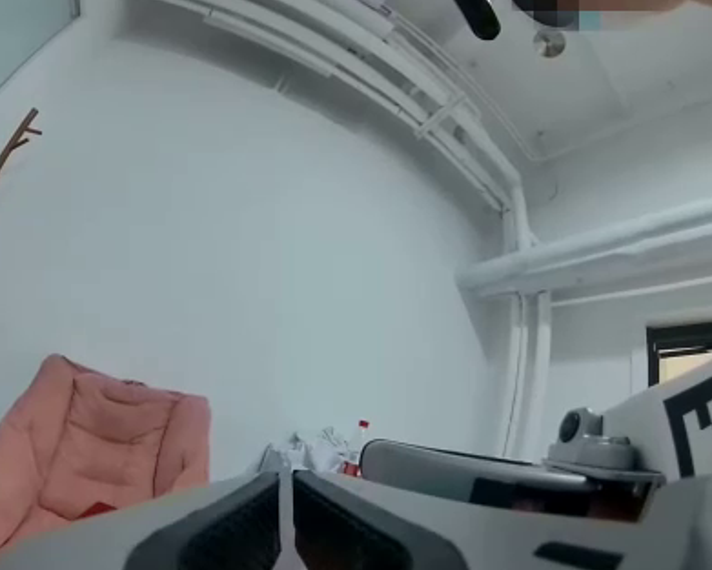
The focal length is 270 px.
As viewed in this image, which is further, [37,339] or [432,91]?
[432,91]

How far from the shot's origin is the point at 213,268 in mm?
1042

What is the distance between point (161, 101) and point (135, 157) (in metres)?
0.400

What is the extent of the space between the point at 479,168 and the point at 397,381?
1.567 meters

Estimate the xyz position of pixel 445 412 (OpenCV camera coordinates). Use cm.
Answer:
(60.8, 79.6, 168.7)

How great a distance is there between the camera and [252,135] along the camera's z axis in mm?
1325

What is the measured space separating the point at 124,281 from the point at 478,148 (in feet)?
7.427

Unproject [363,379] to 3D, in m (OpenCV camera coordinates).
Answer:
(0.050, 0.476, 1.357)

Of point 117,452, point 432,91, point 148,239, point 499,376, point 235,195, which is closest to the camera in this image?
point 117,452

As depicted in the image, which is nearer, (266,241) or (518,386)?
(266,241)

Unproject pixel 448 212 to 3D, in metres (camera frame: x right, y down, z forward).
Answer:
(0.726, -0.566, 2.184)

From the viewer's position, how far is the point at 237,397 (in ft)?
3.167

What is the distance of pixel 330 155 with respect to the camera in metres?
1.600

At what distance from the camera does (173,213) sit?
0.991 metres

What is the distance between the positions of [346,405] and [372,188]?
1276 mm

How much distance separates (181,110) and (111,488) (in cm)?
168.8

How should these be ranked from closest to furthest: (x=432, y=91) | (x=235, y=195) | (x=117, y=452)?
(x=117, y=452)
(x=235, y=195)
(x=432, y=91)

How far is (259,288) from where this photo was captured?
3.750 ft

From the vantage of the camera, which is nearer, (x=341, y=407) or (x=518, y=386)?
(x=341, y=407)

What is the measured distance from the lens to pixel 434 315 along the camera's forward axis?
1.794 meters

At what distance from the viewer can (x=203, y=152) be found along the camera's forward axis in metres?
1.139

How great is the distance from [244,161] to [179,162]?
323 millimetres

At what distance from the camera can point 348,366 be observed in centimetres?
132.3
